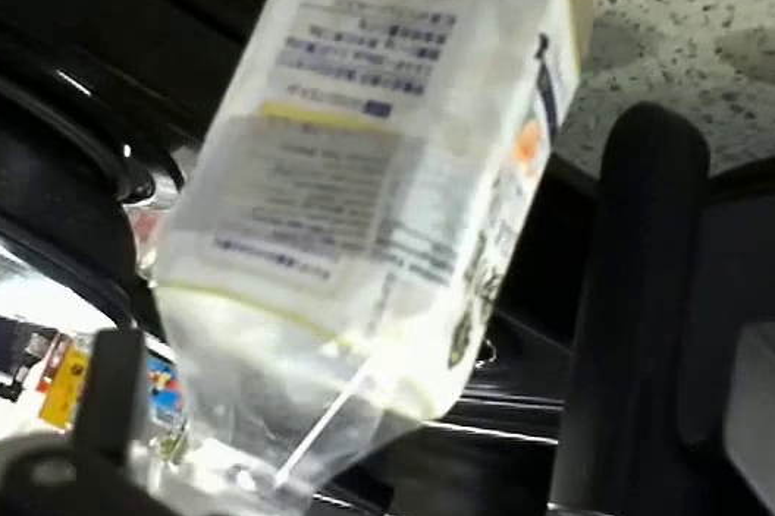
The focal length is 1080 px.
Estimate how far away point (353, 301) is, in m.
0.184
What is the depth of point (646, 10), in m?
0.337
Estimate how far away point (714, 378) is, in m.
0.332
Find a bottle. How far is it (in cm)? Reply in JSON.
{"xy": [341, 229], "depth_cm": 18.8}
